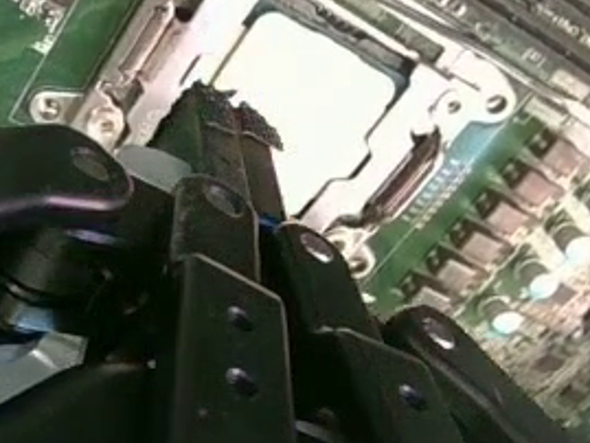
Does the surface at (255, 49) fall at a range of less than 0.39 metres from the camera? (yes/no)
Yes
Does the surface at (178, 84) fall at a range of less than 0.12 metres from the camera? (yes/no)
No
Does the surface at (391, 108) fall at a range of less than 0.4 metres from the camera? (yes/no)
Yes
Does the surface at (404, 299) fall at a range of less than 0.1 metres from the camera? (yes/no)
No
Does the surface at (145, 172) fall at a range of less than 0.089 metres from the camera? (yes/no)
No
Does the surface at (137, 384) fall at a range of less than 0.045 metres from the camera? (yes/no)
No
